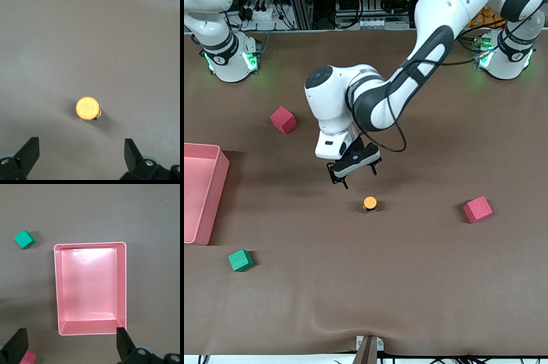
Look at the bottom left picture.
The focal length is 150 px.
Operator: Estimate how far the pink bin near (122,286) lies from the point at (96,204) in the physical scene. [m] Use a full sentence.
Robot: The real-world distance between the point at (96,204) and the pink bin near (122,286) is approximately 0.324 metres.
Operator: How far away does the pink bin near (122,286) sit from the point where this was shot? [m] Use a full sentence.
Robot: The depth of the pink bin near (122,286) is 0.558 metres.
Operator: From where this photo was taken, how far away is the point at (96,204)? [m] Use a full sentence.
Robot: Looking through the camera, the point at (96,204) is about 0.582 metres away.
